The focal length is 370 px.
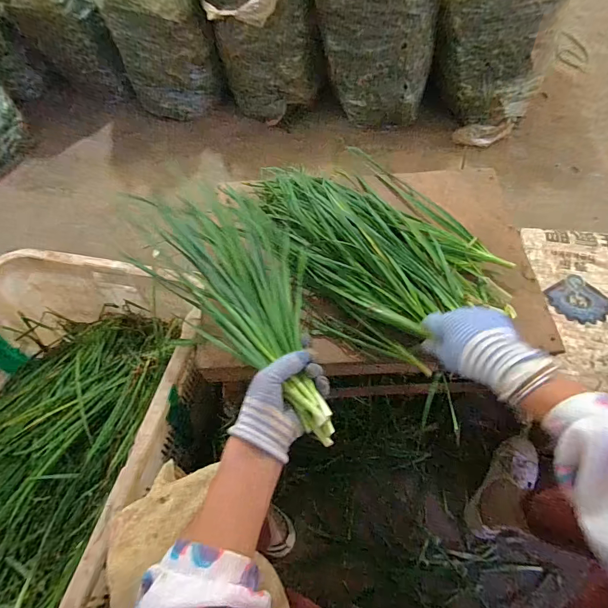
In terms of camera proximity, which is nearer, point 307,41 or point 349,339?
point 349,339

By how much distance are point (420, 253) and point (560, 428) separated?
0.340 meters

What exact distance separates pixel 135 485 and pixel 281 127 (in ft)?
4.580

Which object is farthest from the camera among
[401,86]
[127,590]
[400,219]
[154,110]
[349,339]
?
[154,110]

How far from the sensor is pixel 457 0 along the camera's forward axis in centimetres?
116.9

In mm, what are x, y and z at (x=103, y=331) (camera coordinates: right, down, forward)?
(-465, 64, 849)

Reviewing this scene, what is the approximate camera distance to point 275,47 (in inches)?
50.72

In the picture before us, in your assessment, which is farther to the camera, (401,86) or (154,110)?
(154,110)

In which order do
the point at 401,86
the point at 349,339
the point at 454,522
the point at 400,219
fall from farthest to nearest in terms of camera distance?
the point at 401,86 > the point at 454,522 > the point at 400,219 > the point at 349,339

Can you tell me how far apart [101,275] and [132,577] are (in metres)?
0.595

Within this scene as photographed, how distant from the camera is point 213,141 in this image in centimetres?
153.5

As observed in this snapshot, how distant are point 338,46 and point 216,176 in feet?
2.060

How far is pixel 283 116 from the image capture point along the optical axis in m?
1.472

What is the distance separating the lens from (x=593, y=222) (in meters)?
1.281

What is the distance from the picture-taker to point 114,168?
57.03 inches

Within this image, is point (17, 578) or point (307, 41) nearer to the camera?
point (17, 578)

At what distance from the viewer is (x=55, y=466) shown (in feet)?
2.145

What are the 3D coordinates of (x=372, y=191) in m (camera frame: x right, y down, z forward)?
(0.138, -0.225, 0.734)

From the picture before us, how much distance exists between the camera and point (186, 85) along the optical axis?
142.5cm

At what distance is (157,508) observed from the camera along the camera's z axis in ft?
1.318

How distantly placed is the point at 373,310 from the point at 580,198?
126.3 cm

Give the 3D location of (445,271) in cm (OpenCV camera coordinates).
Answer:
(22.5, -5.1, 58.2)

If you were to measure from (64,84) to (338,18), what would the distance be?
1156mm
